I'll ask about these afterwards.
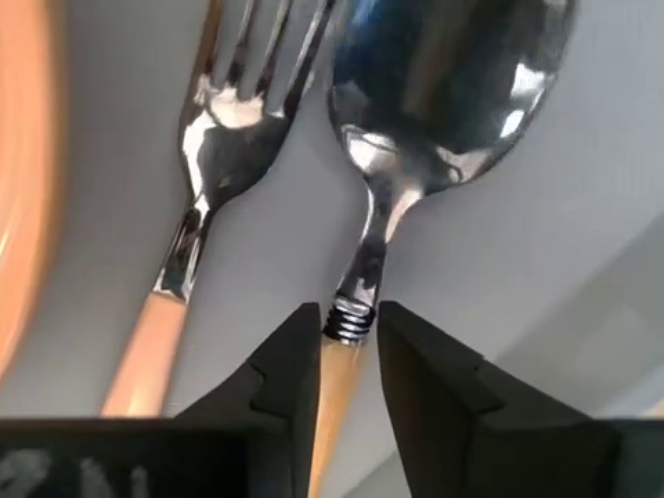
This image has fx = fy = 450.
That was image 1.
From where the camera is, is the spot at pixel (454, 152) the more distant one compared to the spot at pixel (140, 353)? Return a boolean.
False

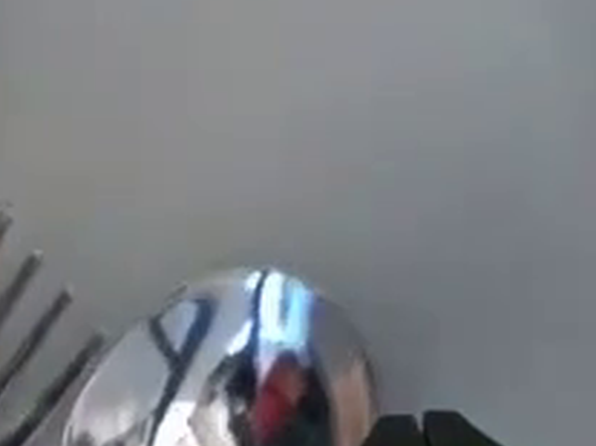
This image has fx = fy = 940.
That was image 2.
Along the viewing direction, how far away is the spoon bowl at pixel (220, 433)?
The distance from the camera to the spoon bowl at pixel (220, 433) is 12.8 centimetres.

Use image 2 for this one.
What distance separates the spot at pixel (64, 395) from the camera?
The distance from the camera to the spot at pixel (64, 395) is 13.8 centimetres.

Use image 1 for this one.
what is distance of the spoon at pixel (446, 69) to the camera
The depth of the spoon at pixel (446, 69) is 8.5 centimetres.

